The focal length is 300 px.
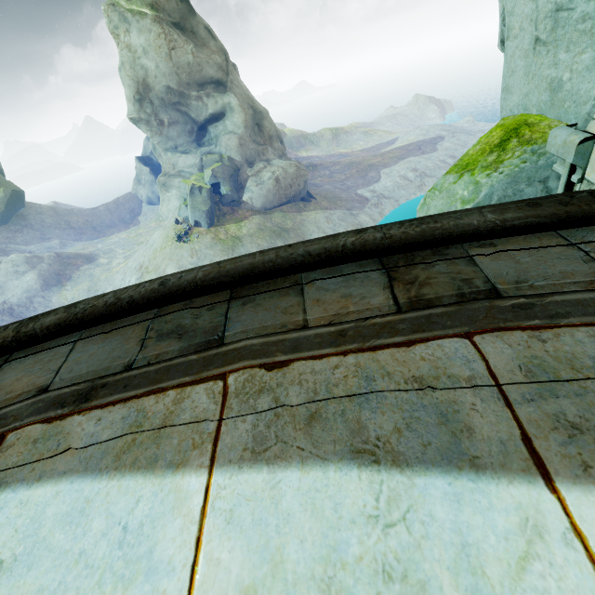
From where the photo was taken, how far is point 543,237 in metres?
1.53

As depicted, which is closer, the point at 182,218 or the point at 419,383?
the point at 419,383

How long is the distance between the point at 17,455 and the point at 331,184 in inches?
1772

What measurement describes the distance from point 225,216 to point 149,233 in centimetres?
2259

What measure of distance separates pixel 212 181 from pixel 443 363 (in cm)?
3475

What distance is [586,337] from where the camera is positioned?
40.1 inches

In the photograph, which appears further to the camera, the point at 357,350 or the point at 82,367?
the point at 82,367

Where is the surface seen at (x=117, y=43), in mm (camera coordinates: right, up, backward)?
(-19426, 27457, -32125)

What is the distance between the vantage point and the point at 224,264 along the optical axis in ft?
6.44

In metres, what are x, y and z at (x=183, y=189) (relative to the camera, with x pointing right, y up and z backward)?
(-11.63, 11.06, -30.39)

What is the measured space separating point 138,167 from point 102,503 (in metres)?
62.4

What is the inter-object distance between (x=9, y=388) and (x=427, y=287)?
7.22 ft

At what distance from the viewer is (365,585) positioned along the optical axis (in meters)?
0.66

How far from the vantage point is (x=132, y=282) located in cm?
3117

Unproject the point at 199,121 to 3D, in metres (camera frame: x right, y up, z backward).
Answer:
(-11.63, 20.89, -35.28)

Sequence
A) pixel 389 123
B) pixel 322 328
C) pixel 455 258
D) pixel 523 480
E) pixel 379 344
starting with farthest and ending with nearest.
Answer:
pixel 389 123 → pixel 455 258 → pixel 322 328 → pixel 379 344 → pixel 523 480

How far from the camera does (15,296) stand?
34438mm

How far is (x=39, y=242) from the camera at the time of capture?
47500mm

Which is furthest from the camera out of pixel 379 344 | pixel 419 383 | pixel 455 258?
pixel 455 258

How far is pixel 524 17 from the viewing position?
3213 mm

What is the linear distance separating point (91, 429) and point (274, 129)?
42.6 meters

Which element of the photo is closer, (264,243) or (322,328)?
(322,328)

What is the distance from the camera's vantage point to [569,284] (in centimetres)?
123
